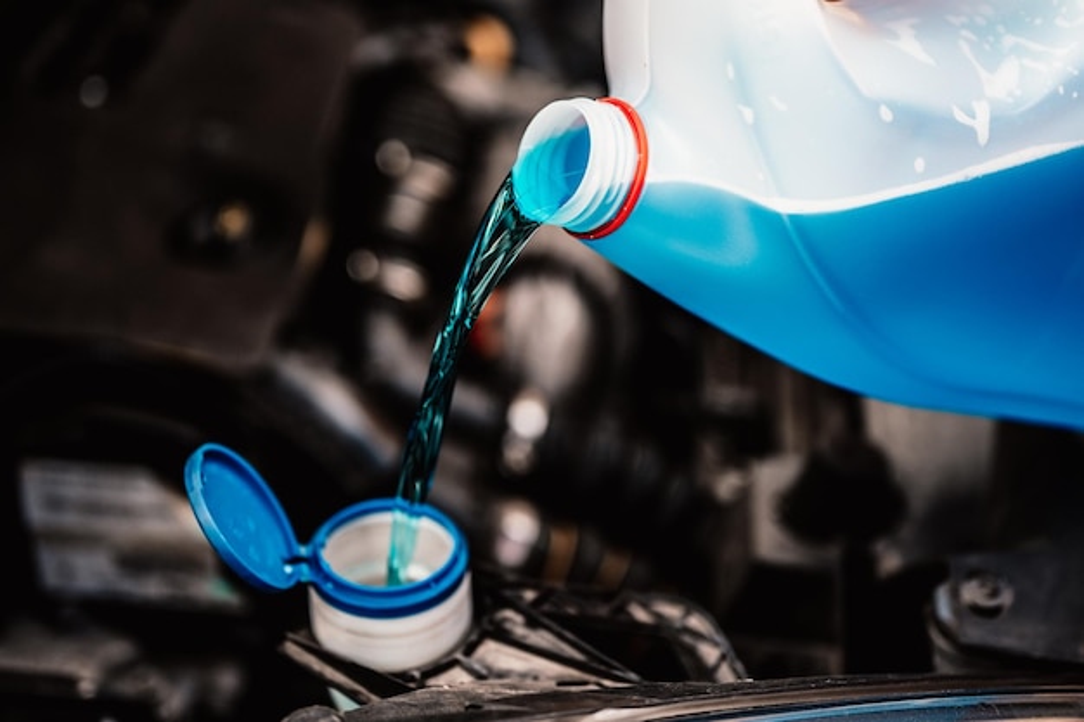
What would the open tank lid measure tip to tip?
A. 50 mm
B. 30 mm
A.
